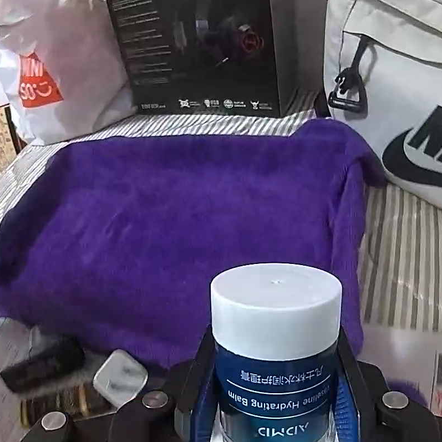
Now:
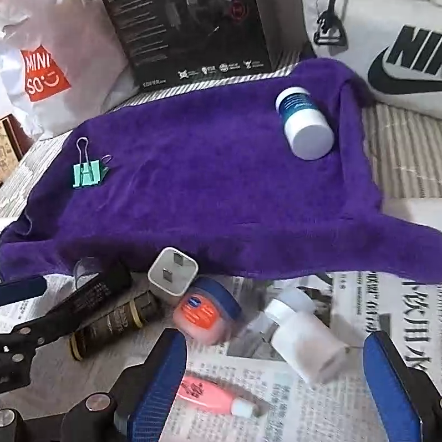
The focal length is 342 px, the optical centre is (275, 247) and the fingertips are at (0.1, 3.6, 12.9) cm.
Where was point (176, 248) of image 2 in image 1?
[127, 349]
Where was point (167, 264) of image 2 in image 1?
[114, 371]
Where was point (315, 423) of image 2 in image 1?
out of view
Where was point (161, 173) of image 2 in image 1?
[134, 229]
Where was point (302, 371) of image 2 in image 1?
out of view
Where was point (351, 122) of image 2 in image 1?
[351, 219]
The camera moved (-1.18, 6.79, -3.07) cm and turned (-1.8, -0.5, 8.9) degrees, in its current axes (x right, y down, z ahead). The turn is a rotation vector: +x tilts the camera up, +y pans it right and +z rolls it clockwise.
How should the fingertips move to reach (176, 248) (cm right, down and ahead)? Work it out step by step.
Match in image 1: (127, 349)
Lens distortion: too large to triangulate
Depth by eye ~ 21.6 cm
Right of the camera ~ -6.5 cm
Down from the camera ~ 0.0 cm
Offset = (right, down, depth) - fingertips = (-6.5, 0.0, 21.6) - (0.1, 3.6, 12.9) = (-6.6, -3.6, 8.7) cm
Between the fingers? no
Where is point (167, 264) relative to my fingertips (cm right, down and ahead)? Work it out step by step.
Match in image 1: (114, 371)
Lens distortion: too large to triangulate
Depth by eye ~ 20.6 cm
Right of the camera ~ -6.8 cm
Down from the camera ~ 1.0 cm
Offset = (right, down, depth) - fingertips = (-6.8, 1.0, 20.6) - (0.1, 3.6, 12.9) = (-6.9, -2.6, 7.7) cm
Between the fingers? no
